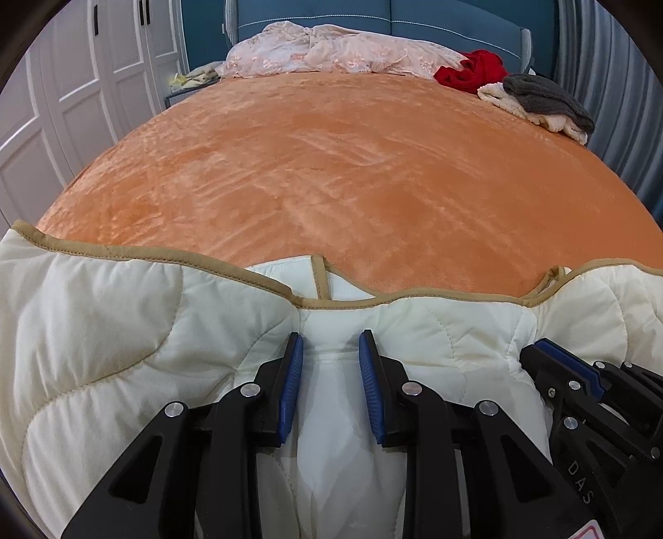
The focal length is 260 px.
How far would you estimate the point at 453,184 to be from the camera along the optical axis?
21.5 centimetres

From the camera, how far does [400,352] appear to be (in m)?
0.115

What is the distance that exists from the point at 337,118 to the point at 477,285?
319 mm

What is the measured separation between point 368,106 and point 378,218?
0.340 m

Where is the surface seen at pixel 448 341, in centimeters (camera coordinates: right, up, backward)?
(5.6, -3.1, -11.4)

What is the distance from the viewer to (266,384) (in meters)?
0.080

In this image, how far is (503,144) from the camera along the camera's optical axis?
0.318 meters

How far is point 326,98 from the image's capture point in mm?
431

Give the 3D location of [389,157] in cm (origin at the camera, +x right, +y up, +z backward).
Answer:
(5.9, 12.6, -24.4)

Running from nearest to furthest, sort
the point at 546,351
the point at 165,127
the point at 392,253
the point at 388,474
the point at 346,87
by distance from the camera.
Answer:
the point at 388,474 < the point at 546,351 < the point at 392,253 < the point at 165,127 < the point at 346,87

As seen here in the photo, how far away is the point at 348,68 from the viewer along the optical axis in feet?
2.532

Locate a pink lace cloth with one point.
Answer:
(331, 49)

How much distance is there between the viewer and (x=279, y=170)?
8.97 inches

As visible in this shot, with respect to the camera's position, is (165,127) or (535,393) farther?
(165,127)

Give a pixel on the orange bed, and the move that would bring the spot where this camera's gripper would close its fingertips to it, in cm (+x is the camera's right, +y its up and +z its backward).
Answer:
(331,165), offset (-0.1, 14.3, -10.1)

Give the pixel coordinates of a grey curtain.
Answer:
(613, 83)

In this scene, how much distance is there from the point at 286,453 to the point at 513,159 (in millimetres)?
420

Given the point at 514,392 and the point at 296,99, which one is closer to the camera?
the point at 514,392

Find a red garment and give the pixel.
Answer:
(473, 70)

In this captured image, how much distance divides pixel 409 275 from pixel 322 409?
0.091m

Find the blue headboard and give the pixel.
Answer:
(414, 20)

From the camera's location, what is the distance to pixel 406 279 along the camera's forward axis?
0.481 ft
